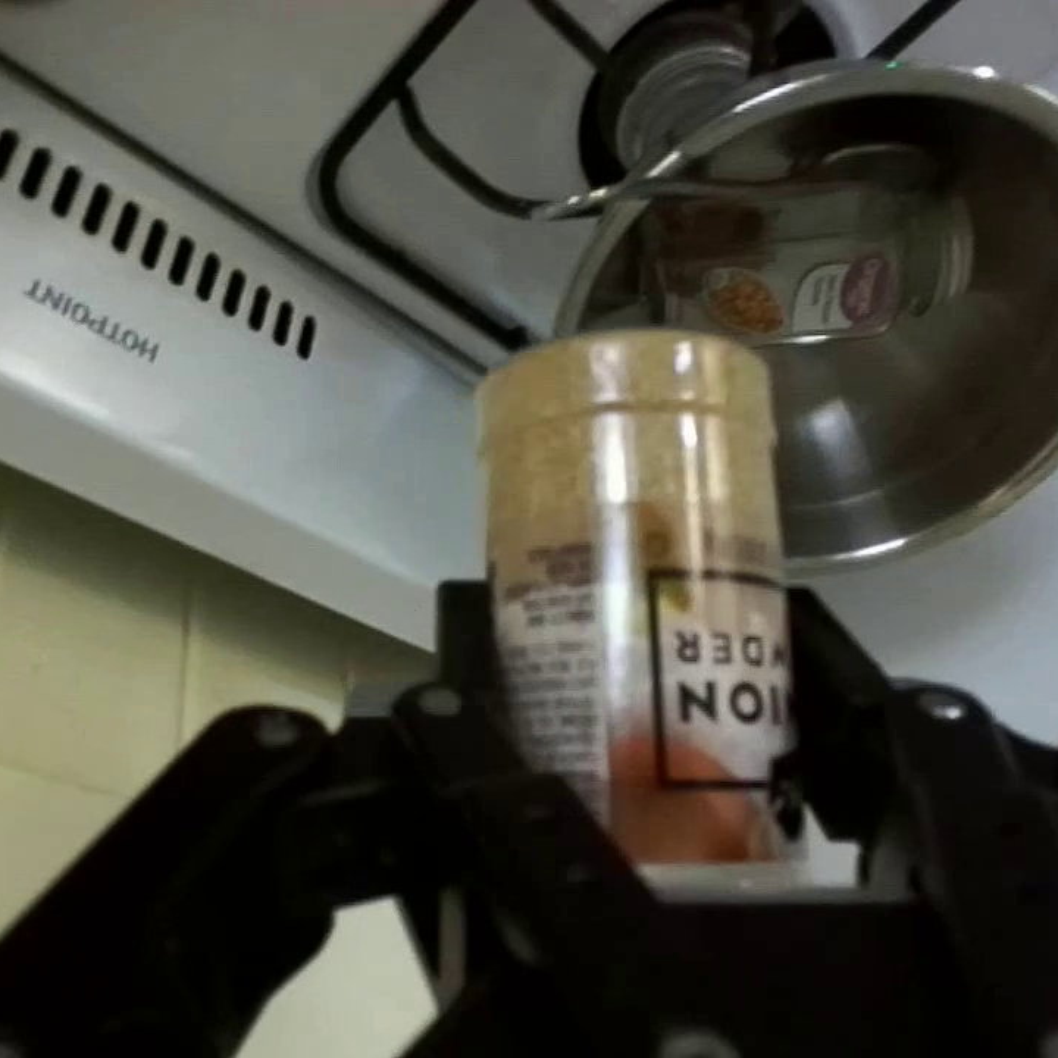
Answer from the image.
1. Of the white stove at (x=12, y=210) and the small jar at (x=626, y=413), which lies nearer to the camera? Reply in plain English.
Of the white stove at (x=12, y=210) and the small jar at (x=626, y=413), nearest the camera position is the small jar.
2. Width of the small jar at (x=626, y=413) please. [inches] Reply in plain English.
Edge to edge, the small jar at (x=626, y=413) spans 1.5 in.
3. how long is the thing, the small jar at (x=626, y=413)
[inches] Reply in plain English.
The estimate for the length of the small jar at (x=626, y=413) is 2.8 in.
4. How far is the small jar at (x=626, y=413) from the white stove at (x=12, y=210) (inches)? Reply in plain English.
distance from the small jar at (x=626, y=413) to the white stove at (x=12, y=210) is roughly 10.4 in
